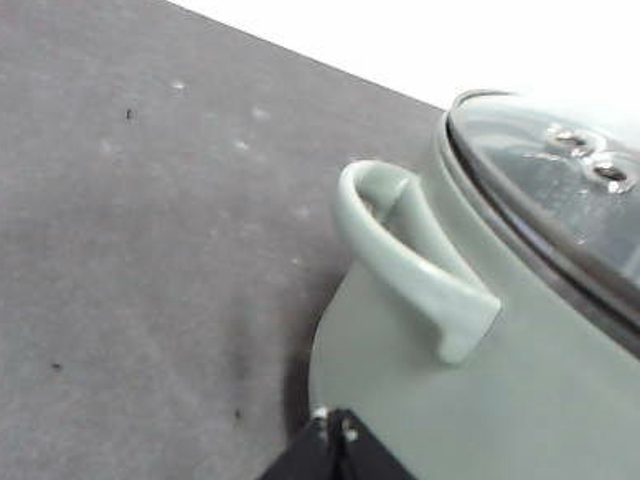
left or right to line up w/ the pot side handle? right
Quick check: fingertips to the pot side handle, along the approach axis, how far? ~2.9 inches
